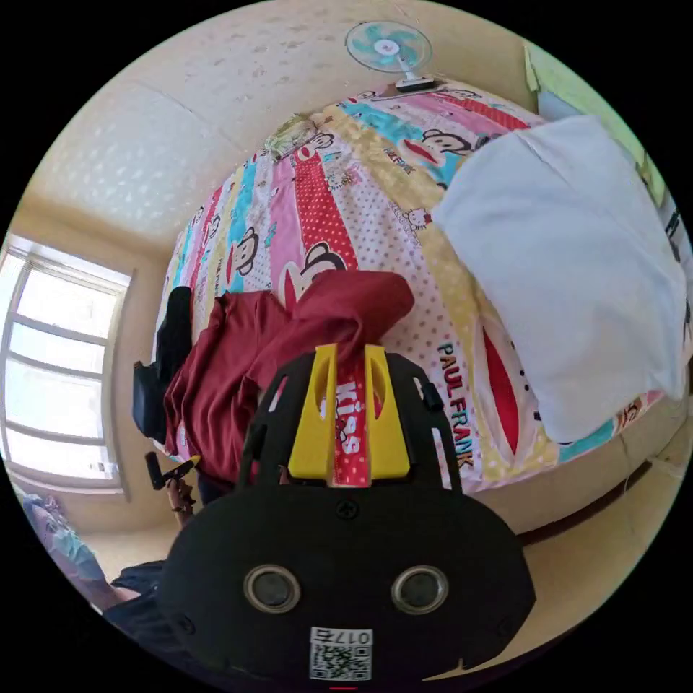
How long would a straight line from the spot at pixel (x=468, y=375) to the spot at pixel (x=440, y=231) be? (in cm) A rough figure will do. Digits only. 23
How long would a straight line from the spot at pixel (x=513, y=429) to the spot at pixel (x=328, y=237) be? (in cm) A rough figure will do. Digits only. 45
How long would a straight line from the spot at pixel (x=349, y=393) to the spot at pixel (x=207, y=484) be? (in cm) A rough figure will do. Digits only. 62
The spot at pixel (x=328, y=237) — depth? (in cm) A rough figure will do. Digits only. 38
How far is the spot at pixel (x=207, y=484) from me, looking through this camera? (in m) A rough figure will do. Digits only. 0.48
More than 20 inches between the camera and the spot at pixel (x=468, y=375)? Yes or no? No.
